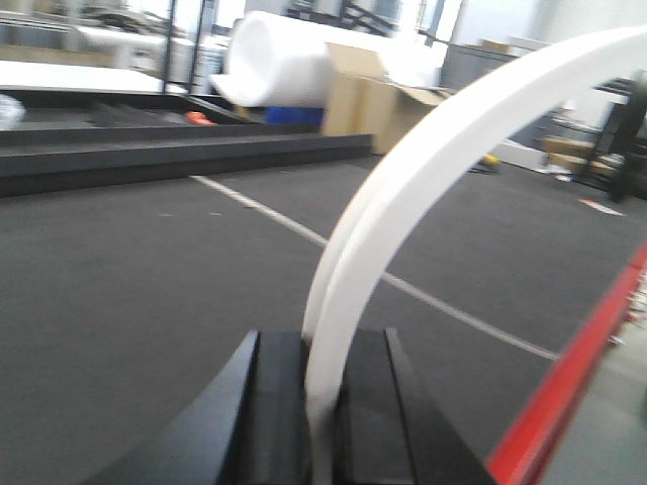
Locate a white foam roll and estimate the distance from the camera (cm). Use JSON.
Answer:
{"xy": [282, 60], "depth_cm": 187.2}

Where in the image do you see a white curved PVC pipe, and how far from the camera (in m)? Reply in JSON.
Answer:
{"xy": [425, 162], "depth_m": 0.097}

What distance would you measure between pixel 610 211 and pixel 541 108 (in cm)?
186.8

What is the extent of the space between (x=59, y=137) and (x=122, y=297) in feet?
2.048

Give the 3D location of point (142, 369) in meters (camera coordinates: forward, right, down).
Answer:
(0.572, -0.197, 0.171)

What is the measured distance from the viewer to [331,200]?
48.70 inches

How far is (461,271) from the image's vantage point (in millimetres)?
997

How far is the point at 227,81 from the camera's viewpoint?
2006 mm

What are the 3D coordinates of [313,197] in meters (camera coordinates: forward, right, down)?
(1.240, 0.000, -0.057)

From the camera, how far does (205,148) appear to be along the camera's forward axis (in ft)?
3.948

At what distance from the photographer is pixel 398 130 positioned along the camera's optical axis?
5.922 feet

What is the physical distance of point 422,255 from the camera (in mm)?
1031

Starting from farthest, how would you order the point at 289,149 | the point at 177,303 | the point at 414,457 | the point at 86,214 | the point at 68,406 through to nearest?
the point at 289,149 > the point at 86,214 > the point at 177,303 > the point at 68,406 > the point at 414,457

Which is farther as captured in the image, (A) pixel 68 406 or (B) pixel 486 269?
(B) pixel 486 269

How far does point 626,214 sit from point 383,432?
1.926 m

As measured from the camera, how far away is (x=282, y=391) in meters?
0.100

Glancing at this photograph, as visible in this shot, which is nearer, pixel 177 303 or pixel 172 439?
pixel 172 439

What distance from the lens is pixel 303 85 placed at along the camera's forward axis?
1.984 m

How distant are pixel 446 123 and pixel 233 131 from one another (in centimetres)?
155.2
